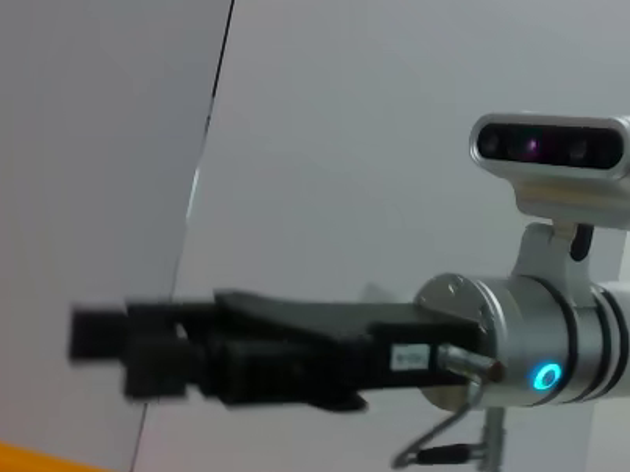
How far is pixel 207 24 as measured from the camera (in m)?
0.91

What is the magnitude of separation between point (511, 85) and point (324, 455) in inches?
14.87

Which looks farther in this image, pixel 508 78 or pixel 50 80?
pixel 508 78

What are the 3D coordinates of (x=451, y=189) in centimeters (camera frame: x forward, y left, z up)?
(86.2, -12.4, 4.2)

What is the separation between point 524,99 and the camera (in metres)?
0.85

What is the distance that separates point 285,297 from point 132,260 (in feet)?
0.50

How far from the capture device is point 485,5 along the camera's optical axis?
871 mm

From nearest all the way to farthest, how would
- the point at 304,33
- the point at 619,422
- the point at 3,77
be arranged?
the point at 3,77, the point at 304,33, the point at 619,422

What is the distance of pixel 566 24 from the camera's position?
84.8 cm

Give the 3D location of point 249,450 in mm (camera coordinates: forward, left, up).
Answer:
(888, 61, -200)

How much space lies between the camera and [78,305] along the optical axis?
77.8 centimetres

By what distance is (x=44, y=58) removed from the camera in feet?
2.23

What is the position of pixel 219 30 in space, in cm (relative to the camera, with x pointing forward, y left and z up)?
(93.2, 9.1, 19.8)

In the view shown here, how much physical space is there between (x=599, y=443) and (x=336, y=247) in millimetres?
1822

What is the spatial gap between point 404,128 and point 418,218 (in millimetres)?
85

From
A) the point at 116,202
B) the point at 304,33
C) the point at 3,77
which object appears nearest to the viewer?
the point at 3,77

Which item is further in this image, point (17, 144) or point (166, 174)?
point (166, 174)

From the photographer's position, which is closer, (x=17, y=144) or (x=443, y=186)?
(x=17, y=144)

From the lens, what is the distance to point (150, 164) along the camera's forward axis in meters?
0.85

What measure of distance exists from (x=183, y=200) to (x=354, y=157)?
0.17 meters

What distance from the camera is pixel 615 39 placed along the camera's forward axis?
2.738ft

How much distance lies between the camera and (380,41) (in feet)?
2.94

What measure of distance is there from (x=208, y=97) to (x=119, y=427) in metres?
0.32
